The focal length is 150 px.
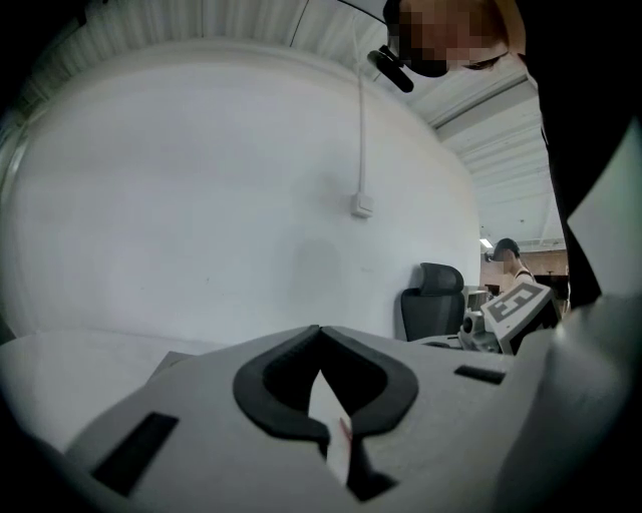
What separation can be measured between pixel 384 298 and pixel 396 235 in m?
0.324

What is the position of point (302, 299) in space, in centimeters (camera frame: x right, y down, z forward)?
(-6.5, 16.6, 53.2)

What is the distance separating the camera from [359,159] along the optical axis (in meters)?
0.668

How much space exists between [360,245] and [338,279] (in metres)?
0.176

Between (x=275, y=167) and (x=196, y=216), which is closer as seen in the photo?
(x=196, y=216)

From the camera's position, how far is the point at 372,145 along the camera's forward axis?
28.14 inches

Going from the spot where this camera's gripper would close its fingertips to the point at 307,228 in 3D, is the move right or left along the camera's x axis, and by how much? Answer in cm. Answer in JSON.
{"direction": "left", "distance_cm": 5.5}

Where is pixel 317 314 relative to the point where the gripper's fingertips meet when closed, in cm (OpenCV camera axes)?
(-1.9, 17.8, 44.0)

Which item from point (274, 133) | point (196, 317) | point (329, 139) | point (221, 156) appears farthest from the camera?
point (329, 139)

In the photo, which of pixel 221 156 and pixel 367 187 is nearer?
pixel 221 156

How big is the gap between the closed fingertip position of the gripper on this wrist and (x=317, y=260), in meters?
0.453

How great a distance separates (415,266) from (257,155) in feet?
3.137

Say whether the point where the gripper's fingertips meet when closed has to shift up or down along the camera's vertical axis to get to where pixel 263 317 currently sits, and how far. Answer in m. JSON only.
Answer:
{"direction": "down", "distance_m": 0.165}

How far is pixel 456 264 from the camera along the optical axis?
1050 mm

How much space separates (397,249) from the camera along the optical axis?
0.731 meters

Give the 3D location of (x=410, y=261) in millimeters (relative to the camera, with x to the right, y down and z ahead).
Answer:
(508, 42, 773)

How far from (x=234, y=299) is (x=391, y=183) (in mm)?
914

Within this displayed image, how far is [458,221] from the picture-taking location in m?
1.116

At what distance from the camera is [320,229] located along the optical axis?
57.2 centimetres

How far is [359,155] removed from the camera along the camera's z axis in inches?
26.42

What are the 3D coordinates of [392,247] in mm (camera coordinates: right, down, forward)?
(365, -28, 717)

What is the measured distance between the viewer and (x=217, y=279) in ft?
1.403

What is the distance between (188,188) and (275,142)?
37.3 centimetres

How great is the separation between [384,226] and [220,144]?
2.608 ft

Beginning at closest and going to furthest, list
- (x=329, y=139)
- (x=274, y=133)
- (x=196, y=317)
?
(x=196, y=317) → (x=274, y=133) → (x=329, y=139)

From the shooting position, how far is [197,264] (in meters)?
0.405

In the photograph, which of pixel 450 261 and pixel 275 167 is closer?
pixel 275 167
